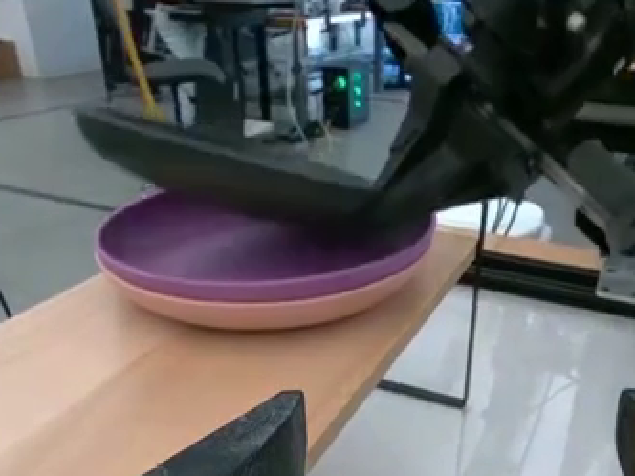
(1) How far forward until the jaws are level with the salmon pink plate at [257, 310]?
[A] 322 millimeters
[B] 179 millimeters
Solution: B
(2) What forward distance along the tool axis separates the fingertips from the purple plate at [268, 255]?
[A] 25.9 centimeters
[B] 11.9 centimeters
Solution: A
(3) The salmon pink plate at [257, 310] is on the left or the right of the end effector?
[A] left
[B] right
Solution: A
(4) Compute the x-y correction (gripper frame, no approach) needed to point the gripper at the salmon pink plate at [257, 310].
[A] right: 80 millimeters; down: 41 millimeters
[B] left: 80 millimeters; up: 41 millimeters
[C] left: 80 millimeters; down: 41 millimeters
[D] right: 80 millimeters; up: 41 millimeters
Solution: C
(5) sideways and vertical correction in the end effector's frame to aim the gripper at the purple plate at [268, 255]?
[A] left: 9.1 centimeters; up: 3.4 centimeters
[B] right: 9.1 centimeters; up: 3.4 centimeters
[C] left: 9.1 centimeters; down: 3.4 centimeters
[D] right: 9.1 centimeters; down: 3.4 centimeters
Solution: C
